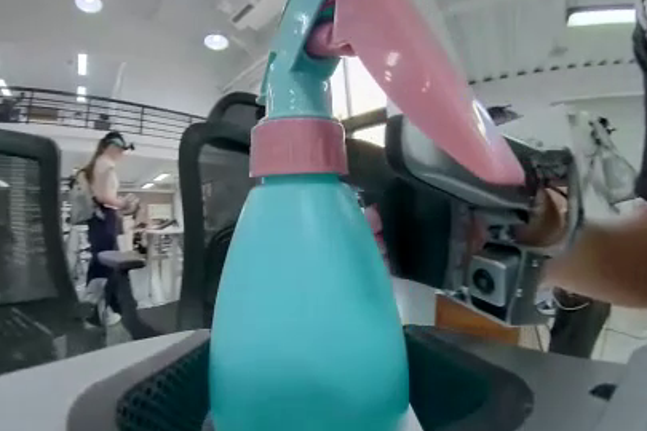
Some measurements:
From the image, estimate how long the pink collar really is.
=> About 3.9 centimetres
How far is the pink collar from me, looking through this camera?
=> About 9.4 centimetres
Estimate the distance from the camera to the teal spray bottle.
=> About 7.3 centimetres
